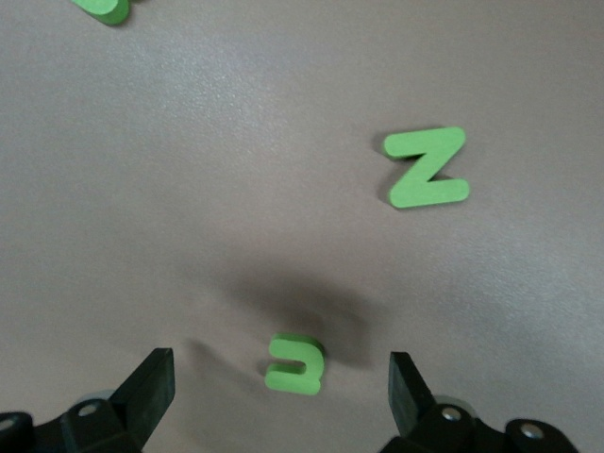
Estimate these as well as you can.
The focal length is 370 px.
How far away is the small green letter at x=288, y=346 from the hand's fingertips? Report lengths in inches. Answer in JSON. Answer: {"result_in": 0.6}
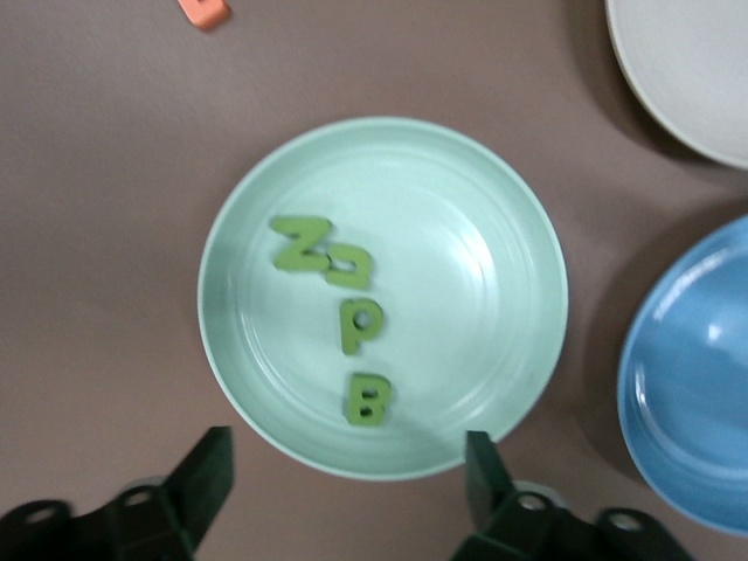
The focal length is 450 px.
How far away is the green plate at x=469, y=286 from the hand's fingertips? Report lengths in inches. Answer in JSON. Answer: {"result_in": 5.0}
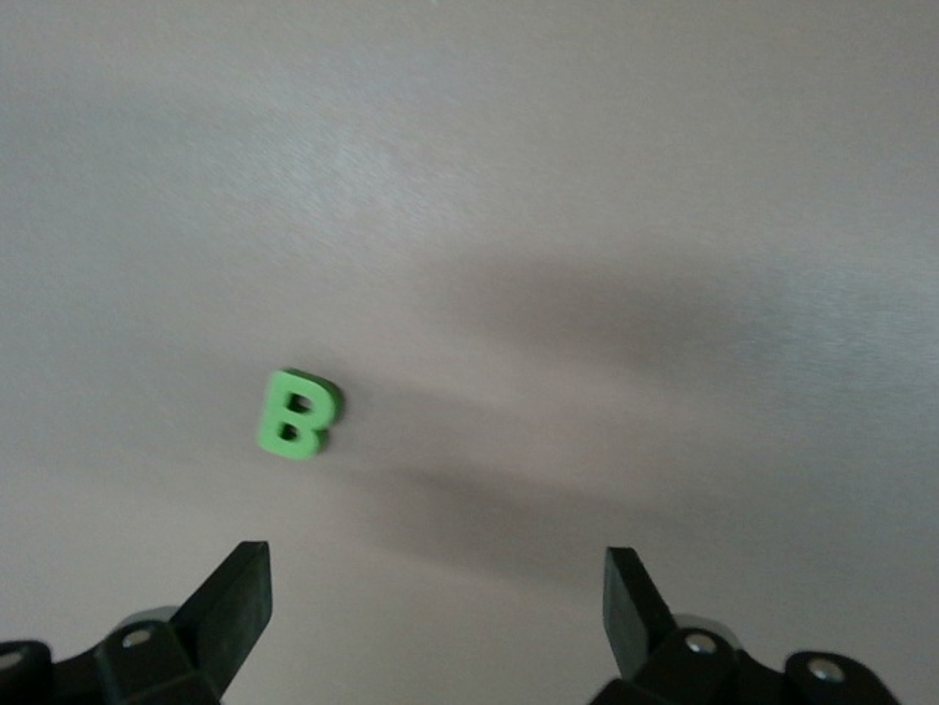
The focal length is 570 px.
How far away is the small green letter from the hand's fingertips? Report lengths in inches. Answer in JSON. Answer: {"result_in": 3.3}
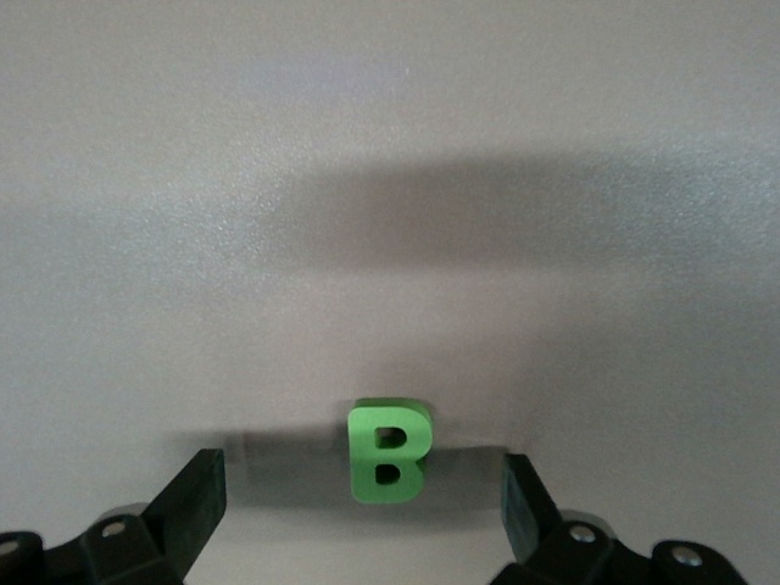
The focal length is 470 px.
How far away is the small green letter from the hand's fingertips? Report lengths in inches. Answer in JSON. Answer: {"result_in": 1.2}
